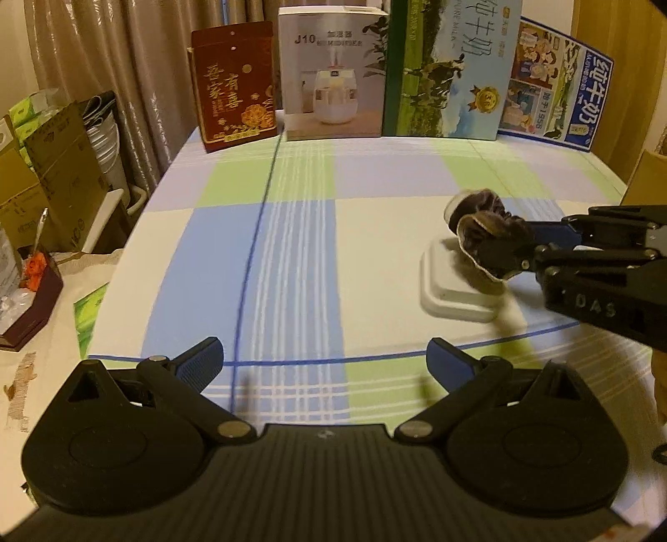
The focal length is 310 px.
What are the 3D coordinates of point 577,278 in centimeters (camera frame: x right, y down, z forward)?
(10.9, 0.6, 10.2)

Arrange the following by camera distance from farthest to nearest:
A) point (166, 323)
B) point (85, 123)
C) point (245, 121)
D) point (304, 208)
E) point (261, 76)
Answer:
point (85, 123), point (245, 121), point (261, 76), point (304, 208), point (166, 323)

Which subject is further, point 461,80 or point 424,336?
point 461,80

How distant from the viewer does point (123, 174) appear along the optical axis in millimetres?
1136

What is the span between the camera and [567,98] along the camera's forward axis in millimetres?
374

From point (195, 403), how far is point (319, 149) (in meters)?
0.361

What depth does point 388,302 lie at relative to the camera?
0.729 ft

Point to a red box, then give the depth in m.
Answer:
(236, 84), 0.332 m

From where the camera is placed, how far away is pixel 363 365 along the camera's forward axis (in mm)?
189

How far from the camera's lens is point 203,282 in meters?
0.235

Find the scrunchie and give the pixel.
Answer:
(480, 225)

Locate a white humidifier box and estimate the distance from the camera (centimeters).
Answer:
[332,73], 33.4 centimeters

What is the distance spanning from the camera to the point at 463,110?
382 mm

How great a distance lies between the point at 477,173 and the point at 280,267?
0.276 m

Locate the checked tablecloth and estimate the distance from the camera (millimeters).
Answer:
(292, 250), 258 millimeters

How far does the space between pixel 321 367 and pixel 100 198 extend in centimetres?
111.9

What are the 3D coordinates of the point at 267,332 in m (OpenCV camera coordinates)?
(-0.039, 0.046, 0.205)

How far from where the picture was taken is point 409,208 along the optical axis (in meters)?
0.296

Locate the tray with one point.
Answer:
(448, 288)

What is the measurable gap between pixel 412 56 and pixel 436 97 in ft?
0.233

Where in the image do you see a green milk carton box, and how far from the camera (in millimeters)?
(450,71), 337 millimeters

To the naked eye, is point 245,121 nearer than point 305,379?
No

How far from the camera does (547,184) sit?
34.2 centimetres
